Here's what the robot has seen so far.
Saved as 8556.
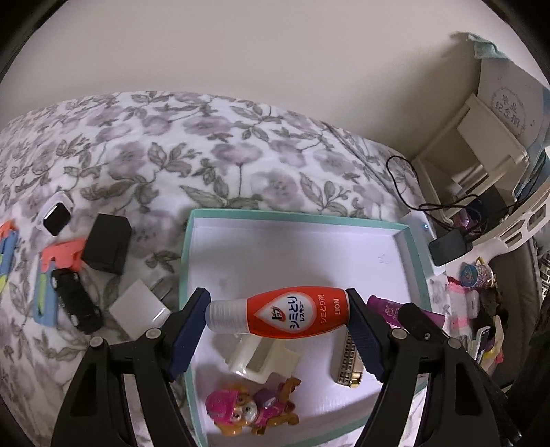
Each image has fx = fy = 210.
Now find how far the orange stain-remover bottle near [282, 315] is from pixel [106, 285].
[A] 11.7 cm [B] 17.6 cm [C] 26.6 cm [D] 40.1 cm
[B]
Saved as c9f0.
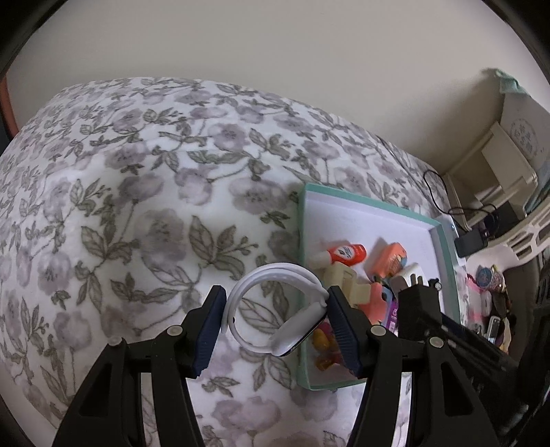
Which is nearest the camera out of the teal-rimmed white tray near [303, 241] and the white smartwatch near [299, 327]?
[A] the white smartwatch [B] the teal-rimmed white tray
[A]
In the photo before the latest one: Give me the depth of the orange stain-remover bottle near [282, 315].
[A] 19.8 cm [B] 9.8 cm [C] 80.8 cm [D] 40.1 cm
[B]
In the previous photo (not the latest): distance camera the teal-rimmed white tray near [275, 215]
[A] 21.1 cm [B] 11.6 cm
[A]
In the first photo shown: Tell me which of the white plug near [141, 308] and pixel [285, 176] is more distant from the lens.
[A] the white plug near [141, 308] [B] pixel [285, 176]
[B]
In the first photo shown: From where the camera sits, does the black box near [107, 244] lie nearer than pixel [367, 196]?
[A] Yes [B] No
[A]
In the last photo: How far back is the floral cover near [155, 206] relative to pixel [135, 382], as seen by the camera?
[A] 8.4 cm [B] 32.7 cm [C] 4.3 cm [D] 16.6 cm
[D]
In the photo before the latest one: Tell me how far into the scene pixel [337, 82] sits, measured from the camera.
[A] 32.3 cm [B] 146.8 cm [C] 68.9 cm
[A]
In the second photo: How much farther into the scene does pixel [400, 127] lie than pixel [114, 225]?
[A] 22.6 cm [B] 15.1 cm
[A]
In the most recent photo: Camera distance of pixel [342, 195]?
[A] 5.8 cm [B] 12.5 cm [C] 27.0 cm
[C]
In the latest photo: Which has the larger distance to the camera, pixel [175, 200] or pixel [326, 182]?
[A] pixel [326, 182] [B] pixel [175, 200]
[A]
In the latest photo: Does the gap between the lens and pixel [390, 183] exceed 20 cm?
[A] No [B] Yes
[B]
